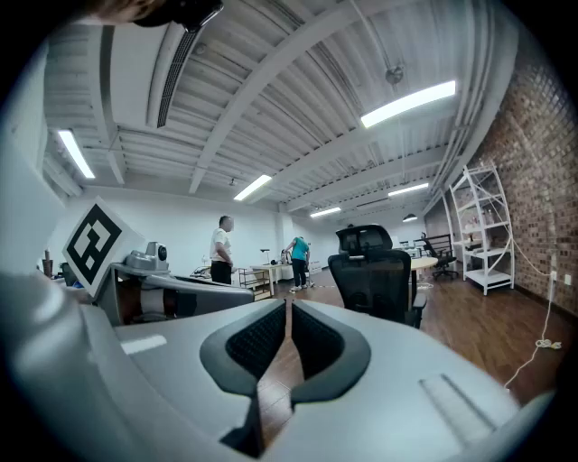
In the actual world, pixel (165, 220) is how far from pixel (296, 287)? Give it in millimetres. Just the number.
3631
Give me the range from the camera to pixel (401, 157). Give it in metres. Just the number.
2.601
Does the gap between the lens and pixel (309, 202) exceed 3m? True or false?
True
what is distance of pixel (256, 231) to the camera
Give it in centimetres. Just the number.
426.2
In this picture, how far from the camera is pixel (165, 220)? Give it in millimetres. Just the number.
2468
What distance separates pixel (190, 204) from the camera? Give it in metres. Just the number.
2.903
